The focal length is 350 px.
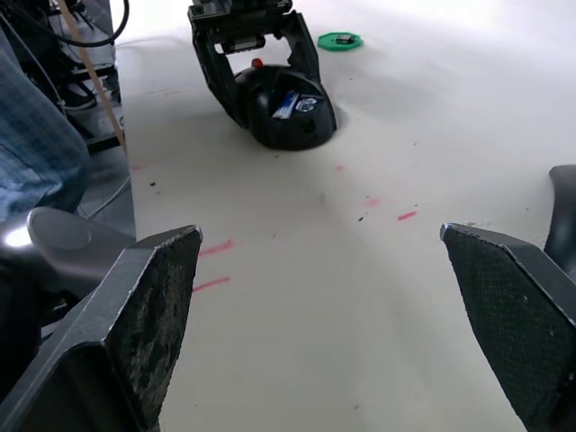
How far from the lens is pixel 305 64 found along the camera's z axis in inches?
10.58

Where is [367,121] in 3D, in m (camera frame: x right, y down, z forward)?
(0.060, -0.066, 0.257)

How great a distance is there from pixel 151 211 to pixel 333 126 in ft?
0.434

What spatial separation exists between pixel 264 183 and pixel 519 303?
0.161 m

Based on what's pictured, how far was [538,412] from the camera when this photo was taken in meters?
0.065

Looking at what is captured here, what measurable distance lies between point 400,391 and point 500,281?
0.217 ft

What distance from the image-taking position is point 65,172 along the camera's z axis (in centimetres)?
60.3

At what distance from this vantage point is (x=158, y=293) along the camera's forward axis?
7.1cm

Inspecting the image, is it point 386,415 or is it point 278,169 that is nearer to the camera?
point 386,415

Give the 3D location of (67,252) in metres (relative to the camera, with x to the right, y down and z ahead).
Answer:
(-0.223, 0.043, 0.352)

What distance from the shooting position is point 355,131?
248 millimetres

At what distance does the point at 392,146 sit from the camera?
23.2 cm

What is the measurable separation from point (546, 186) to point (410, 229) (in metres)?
0.087

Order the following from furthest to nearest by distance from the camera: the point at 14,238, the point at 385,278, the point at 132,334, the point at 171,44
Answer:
the point at 171,44 → the point at 14,238 → the point at 385,278 → the point at 132,334

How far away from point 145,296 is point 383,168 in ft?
0.583

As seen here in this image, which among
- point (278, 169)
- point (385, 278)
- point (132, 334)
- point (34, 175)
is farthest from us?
point (34, 175)

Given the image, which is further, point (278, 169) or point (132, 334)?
point (278, 169)

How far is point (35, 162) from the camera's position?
566mm

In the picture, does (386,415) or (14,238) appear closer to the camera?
(386,415)

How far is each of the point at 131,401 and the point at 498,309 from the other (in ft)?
0.251

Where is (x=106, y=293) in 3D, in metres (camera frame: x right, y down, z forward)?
(-0.032, 0.015, 0.062)

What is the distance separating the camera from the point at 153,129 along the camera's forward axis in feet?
0.888

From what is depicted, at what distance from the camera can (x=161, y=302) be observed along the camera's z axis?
0.072 m
